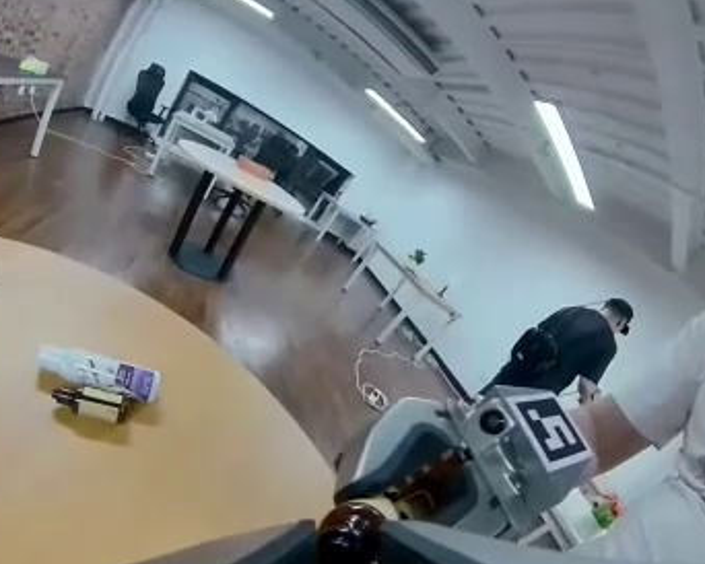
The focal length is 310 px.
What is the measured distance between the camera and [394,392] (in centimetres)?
266.7

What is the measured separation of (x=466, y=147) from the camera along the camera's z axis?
4952 mm

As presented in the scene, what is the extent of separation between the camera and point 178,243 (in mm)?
2243

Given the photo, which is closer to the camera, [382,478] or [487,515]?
[382,478]

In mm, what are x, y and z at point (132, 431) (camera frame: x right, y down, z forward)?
(-240, 150, 265)

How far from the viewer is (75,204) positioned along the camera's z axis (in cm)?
199.0

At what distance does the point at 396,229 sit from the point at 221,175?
13.904 ft

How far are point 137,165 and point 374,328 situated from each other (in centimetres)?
366.0

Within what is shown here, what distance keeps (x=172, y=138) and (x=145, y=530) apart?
4.556 metres

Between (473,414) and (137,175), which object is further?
(137,175)

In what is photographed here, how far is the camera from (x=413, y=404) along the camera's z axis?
7.15 inches

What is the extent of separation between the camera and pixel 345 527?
8.8 centimetres

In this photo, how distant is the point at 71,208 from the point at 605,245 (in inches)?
206.58

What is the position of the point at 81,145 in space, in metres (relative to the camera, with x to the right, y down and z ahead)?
(-3.168, -1.852, 3.028)

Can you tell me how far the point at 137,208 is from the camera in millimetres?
2572

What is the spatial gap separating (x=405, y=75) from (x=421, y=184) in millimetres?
2073

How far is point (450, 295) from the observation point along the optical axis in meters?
4.478

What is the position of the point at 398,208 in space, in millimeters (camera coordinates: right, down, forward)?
(866, -1392, 5988)

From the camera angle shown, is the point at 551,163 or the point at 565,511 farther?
the point at 551,163

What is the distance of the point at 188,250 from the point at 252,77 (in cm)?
388.5

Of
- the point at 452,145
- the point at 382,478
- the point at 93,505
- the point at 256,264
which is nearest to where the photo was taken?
the point at 382,478

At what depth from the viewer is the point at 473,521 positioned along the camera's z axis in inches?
5.80

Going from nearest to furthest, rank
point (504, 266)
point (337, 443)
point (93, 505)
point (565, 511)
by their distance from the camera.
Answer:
point (93, 505) < point (565, 511) < point (337, 443) < point (504, 266)
